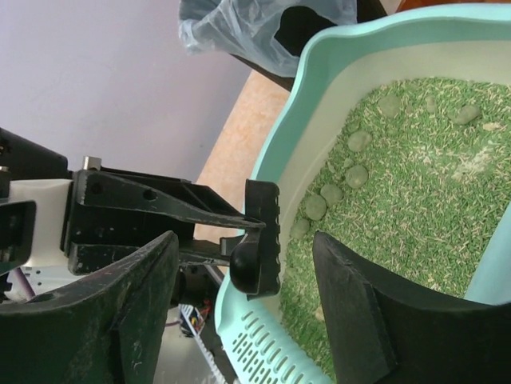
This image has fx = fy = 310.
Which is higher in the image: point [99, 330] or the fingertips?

the fingertips

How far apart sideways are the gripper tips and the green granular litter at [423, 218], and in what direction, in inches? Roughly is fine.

right by 8 in

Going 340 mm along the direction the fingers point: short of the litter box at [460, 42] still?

no

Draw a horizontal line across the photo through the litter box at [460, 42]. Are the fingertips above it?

no

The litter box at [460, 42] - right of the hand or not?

yes

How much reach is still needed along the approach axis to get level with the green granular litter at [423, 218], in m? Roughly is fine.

0.13 m

